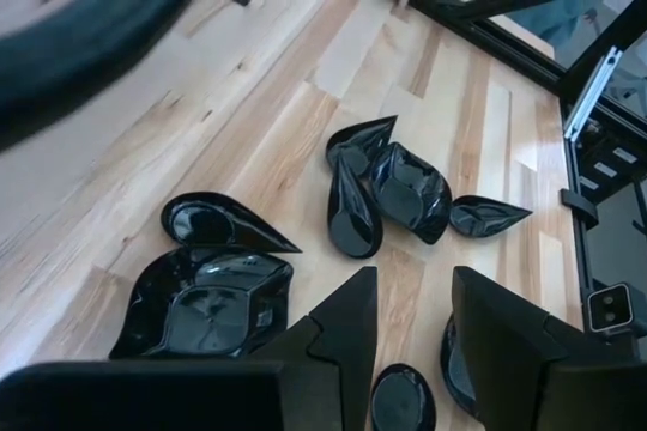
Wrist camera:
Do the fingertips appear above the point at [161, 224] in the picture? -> no
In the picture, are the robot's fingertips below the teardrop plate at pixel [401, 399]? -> no
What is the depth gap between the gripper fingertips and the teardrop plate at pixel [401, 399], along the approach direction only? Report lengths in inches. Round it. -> 4
